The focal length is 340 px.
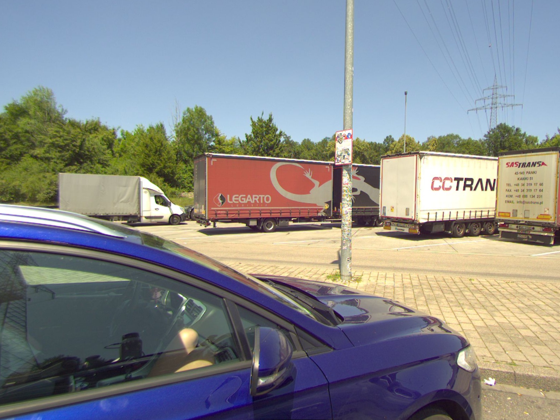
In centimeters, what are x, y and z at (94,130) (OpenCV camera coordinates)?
(-2314, -954, 4476)

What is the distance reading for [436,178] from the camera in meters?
16.0

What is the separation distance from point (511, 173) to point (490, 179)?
301 centimetres

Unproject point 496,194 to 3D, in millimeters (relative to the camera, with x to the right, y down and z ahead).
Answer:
(10259, -709, 15732)

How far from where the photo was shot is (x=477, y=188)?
1748 cm

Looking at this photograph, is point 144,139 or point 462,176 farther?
point 144,139

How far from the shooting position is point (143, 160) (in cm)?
3757

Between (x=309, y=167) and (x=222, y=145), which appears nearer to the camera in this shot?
(x=309, y=167)

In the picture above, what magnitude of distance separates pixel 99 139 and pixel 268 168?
105 ft

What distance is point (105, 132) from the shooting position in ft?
147

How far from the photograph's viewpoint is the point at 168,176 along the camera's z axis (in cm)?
3892

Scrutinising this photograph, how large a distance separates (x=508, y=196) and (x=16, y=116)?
54.2 m

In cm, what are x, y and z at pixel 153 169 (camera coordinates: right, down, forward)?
(-1322, -410, 3711)

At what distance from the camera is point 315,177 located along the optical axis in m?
20.4

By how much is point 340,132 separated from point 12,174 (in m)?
39.9

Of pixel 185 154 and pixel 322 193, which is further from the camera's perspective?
pixel 185 154

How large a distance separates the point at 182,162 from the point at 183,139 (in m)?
4.71

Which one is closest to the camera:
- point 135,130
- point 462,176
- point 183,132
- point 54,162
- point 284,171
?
point 462,176

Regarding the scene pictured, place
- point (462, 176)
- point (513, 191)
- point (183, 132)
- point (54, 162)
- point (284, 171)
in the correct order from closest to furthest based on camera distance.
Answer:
point (513, 191) → point (462, 176) → point (284, 171) → point (54, 162) → point (183, 132)

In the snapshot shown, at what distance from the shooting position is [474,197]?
17415 millimetres

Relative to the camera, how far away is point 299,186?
790 inches

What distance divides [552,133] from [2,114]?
64.9m

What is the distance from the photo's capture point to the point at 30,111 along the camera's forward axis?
1620 inches
